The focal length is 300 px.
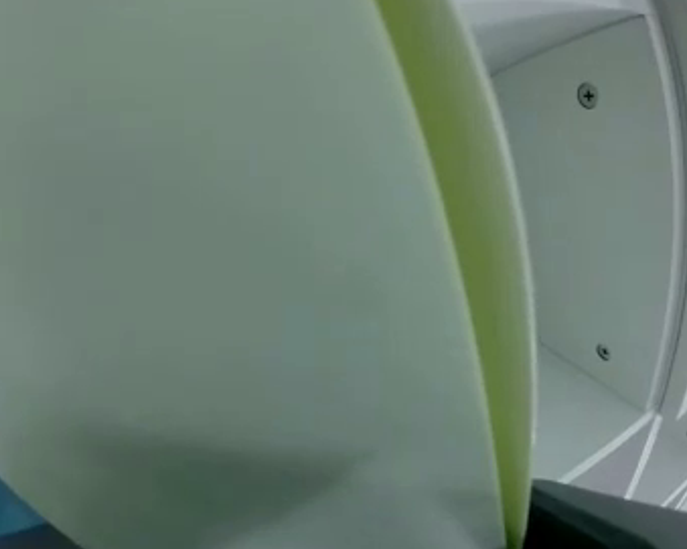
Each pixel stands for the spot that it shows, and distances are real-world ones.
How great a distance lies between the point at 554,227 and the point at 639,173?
0.081 m

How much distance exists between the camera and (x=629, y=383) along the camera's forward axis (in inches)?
6.13

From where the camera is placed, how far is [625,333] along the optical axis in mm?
154

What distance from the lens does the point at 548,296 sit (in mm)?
225

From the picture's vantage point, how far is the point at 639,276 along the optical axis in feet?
0.440

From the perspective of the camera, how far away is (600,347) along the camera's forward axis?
17.9cm

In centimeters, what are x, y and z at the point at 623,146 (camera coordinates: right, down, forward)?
(13.9, -7.4, 12.0)

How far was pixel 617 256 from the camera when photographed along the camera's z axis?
0.147 m

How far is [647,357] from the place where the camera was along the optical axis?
13.8 centimetres

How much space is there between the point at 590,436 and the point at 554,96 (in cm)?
22.4

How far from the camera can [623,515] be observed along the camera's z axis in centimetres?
3.5

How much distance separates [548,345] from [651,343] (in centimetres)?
10.9

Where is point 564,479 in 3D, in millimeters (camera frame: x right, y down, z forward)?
(143, 127, 138)
